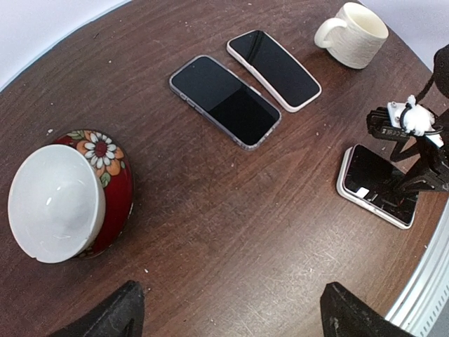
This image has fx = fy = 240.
Operator: If the white-edged handset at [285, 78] were packed so it is in the same image column as the mug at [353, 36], would that mean pushing it left?
Robot: no
Operator: In standard image pixel coordinates, would the check x(the mug) > x(the white-edged handset) pass?
Robot: yes
